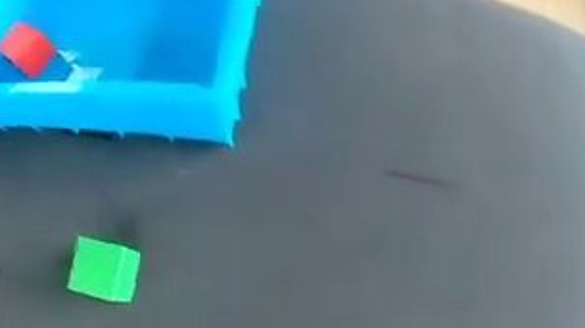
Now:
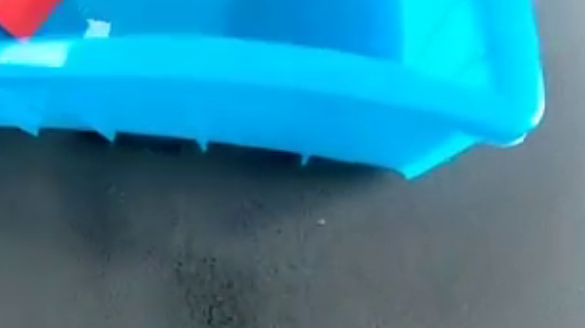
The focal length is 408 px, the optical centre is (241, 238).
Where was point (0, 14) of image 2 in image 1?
[21, 63]
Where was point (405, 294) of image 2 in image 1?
[228, 210]
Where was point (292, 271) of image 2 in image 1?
[163, 197]
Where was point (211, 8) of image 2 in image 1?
[135, 60]
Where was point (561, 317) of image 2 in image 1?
[355, 232]
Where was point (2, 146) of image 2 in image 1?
[20, 139]
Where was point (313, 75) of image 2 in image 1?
[132, 92]
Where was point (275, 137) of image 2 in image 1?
[150, 125]
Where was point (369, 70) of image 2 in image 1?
[152, 87]
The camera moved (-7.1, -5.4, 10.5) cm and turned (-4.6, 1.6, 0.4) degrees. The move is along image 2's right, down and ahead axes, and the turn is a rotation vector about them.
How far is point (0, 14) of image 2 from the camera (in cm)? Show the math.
Match in image 1: (21, 63)
Lens distortion: too large to triangulate
Estimated depth: about 12.3 cm
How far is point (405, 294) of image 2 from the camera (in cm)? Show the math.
Match in image 1: (228, 210)
Lens distortion: too large to triangulate
Estimated depth: about 13.0 cm
